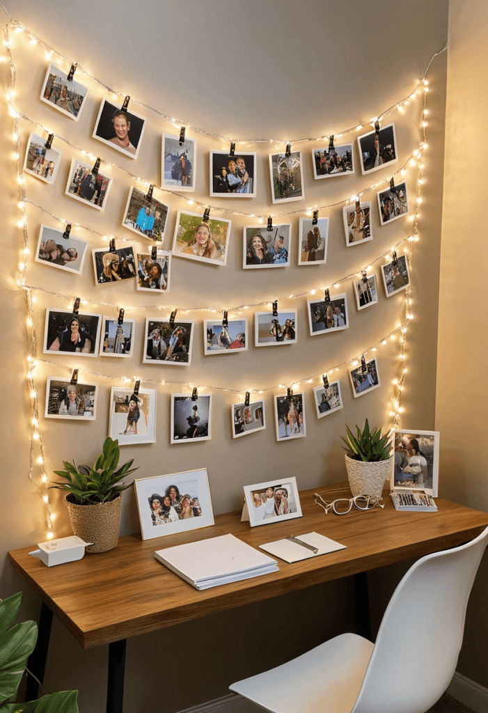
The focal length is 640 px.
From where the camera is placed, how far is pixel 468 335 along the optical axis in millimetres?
2443

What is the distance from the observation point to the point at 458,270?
249cm

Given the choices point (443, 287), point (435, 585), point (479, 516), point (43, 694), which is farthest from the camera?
point (443, 287)

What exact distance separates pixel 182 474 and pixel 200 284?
61 cm

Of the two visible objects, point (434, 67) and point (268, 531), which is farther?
point (434, 67)

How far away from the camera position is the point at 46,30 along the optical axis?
1756 mm

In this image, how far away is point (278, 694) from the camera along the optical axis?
1.63 m

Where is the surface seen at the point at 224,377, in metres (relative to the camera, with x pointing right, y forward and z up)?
(-0.07, 2.16, -0.07)

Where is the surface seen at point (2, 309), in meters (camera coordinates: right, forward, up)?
(-0.66, 1.76, 0.13)

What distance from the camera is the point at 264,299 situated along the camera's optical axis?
221 cm

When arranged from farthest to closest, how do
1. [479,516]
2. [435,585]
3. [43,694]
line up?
[479,516] → [43,694] → [435,585]

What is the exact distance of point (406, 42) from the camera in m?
2.40

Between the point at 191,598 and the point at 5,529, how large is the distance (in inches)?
23.9

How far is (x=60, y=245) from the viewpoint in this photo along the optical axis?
71.9 inches

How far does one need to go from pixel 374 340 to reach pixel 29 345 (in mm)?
1286

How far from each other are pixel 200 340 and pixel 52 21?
3.29 ft

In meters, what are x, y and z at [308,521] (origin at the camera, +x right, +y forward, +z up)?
(0.21, 2.09, -0.54)

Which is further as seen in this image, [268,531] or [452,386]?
[452,386]

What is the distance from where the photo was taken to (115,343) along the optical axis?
6.35 feet

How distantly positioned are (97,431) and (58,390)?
178 mm

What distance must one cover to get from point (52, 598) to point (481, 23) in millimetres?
2358

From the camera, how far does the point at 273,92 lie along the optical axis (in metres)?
2.16

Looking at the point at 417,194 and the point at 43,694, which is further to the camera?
the point at 417,194
